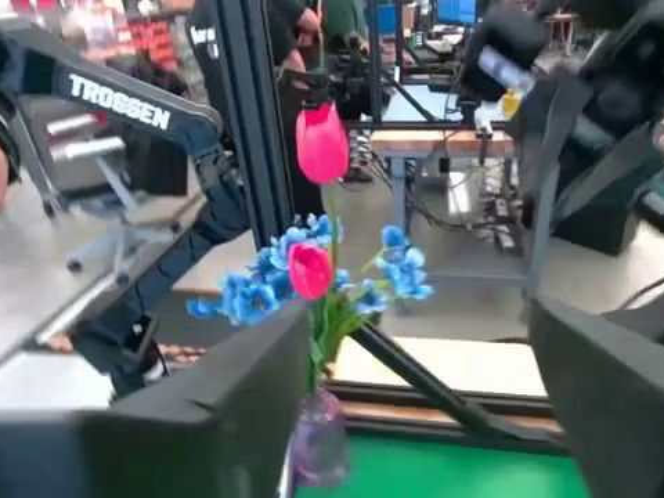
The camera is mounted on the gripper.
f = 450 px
> Would a leftward sideways sweep of the gripper, in the camera's view, be the direction that could clip the violet vase located at x=320, y=441?
Yes
> A caption banner slides in from one edge of the photo. From which edge, top or bottom, must it come to cover the violet vase located at x=320, y=441 before the red tulips located at x=310, y=270?
Bottom
